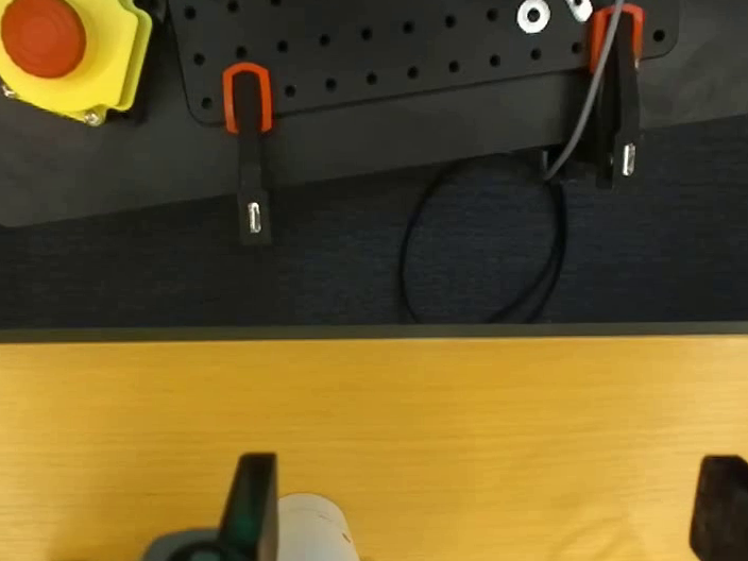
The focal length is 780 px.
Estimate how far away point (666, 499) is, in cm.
51.9
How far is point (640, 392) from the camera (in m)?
0.49
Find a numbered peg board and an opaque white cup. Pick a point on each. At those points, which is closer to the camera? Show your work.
Numbered peg board: pixel (355, 44), depth ≈ 47.5 cm
Opaque white cup: pixel (318, 551), depth ≈ 42.9 cm
Depths: 42.9 < 47.5
Closer: opaque white cup
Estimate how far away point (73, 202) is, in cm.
51.3
